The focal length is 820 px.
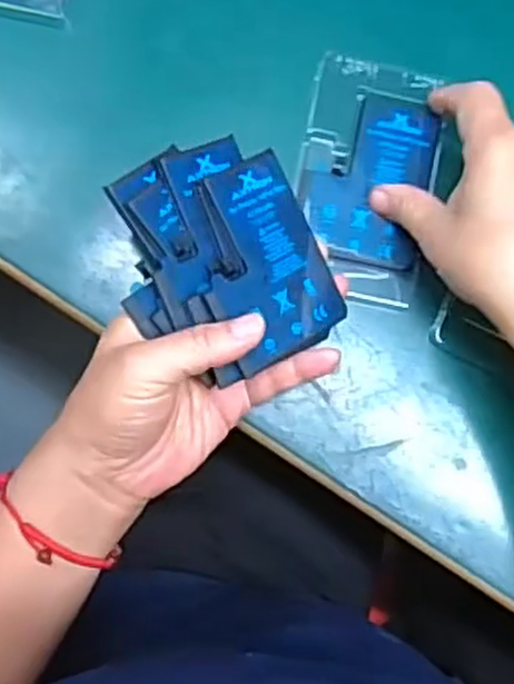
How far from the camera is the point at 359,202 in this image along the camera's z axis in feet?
1.404

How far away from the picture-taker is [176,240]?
37.4 centimetres

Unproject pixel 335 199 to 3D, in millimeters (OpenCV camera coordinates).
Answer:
(42, -76, 427)

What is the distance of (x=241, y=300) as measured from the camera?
37.3 centimetres

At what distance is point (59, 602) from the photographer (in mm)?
390

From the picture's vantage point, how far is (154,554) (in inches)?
20.37

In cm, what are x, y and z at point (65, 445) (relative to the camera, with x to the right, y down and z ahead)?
(-8.4, 4.4, 36.7)

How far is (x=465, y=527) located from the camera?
1.393 ft

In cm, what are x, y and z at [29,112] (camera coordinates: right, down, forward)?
(-11.8, -12.1, 42.6)

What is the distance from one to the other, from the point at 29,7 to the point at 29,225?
11.8cm

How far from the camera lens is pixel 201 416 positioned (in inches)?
15.43

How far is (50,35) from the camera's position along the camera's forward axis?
1.412 feet

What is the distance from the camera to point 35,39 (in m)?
0.428

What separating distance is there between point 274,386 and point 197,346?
58 mm

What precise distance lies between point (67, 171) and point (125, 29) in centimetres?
8.5
